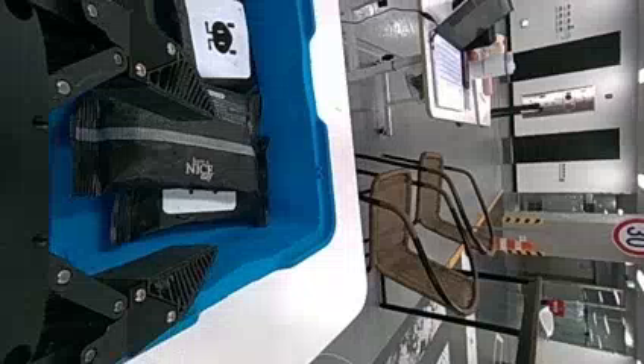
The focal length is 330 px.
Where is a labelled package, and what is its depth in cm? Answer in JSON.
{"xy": [140, 150], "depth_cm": 22.0}
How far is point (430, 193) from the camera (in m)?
1.87
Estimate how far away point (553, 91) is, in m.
8.27
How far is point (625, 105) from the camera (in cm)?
747.1
